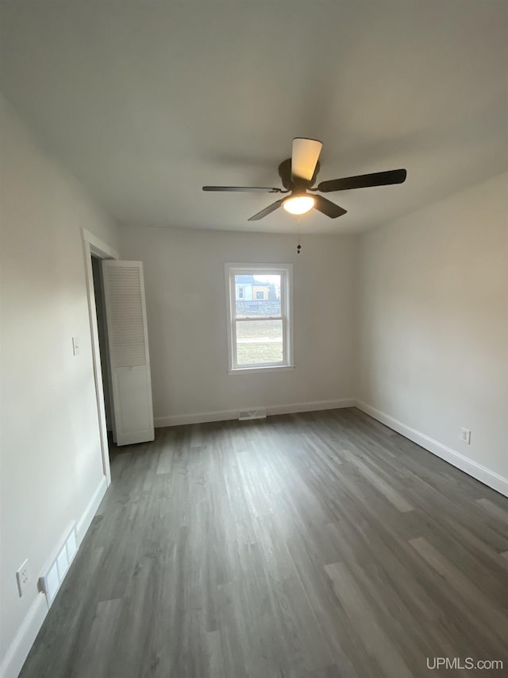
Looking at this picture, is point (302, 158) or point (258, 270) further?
point (258, 270)

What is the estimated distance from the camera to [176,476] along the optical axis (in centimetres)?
258

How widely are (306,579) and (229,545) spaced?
51 cm

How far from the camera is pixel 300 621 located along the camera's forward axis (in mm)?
1363

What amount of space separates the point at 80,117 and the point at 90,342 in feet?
4.85

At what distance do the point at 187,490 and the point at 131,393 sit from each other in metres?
1.29

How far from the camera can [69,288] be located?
190cm

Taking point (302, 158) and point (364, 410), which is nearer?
point (302, 158)

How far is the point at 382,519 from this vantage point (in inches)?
79.2

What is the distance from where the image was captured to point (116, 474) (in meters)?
2.63

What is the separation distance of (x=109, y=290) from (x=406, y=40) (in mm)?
2860

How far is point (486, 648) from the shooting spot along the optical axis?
125 cm

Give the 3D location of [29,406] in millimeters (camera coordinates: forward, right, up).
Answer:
(1397, -1112, -335)

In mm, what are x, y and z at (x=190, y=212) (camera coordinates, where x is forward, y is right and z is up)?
(2891, -647, 1295)

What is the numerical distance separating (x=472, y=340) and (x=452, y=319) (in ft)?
0.89

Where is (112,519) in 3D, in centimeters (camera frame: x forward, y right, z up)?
(208, -104, -133)

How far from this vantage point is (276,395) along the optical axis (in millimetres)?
3992

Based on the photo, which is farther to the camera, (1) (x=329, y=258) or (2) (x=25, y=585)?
(1) (x=329, y=258)

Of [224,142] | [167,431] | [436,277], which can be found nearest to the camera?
[224,142]

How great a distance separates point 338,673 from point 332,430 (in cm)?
239

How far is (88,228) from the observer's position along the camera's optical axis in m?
2.31

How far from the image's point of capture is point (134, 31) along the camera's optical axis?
103cm

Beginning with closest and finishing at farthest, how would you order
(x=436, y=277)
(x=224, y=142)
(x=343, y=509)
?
(x=224, y=142) < (x=343, y=509) < (x=436, y=277)
